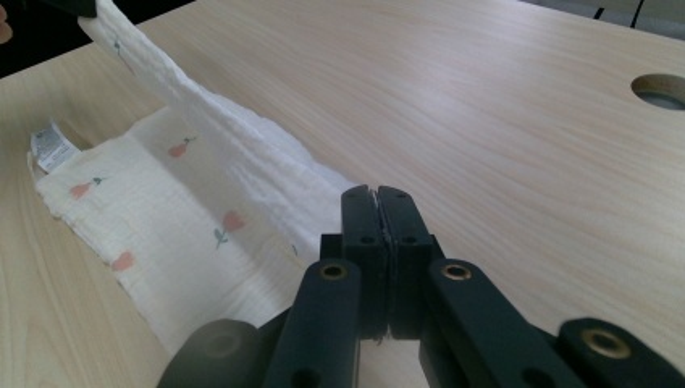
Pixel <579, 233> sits 20 cm from the camera.
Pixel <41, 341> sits 20 cm from the camera.
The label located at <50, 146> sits 32 cm from the camera.
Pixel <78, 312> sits 21 cm from the camera.
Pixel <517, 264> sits 20 cm from the camera.
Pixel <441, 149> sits 26 cm from the camera.
